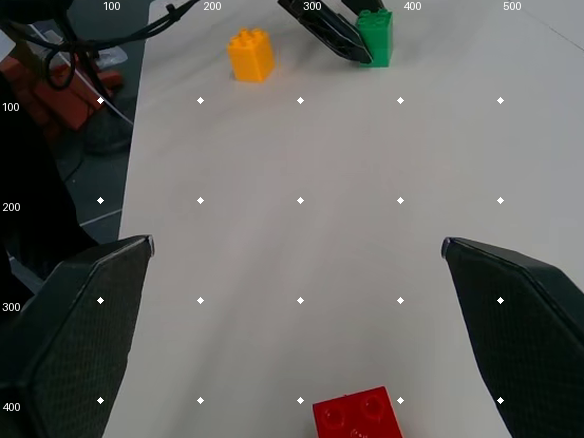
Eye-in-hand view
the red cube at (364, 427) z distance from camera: 6.2 inches.
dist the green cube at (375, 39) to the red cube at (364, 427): 12.3 inches.
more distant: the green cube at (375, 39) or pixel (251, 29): Pixel (251, 29).
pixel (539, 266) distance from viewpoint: 3.0 inches.
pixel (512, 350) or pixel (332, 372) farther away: Pixel (332, 372).
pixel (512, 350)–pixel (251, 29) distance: 18.8 inches.
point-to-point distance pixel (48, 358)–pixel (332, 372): 6.7 inches.
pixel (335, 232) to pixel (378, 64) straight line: 7.7 inches.
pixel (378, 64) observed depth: 14.9 inches.
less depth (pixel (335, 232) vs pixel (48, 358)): Pixel (48, 358).
